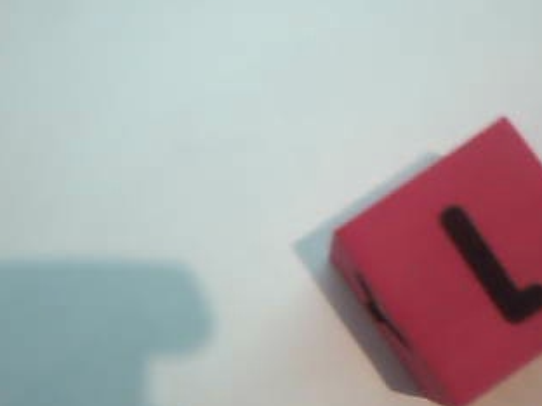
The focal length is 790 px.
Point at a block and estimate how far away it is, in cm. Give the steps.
Position in the image: (475, 266)
Endpoints: (414, 177), (538, 353)
Size in pixels = sqrt((538 - 414)^2 + (353 - 177)^2) = 215 px
Actual size: about 5.0 cm
Depth = focal length * actual size / size in pixels = 790 * 5.0 / 215 = 18.4 cm
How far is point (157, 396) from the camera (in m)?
0.232
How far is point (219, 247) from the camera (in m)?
0.238
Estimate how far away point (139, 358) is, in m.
0.234
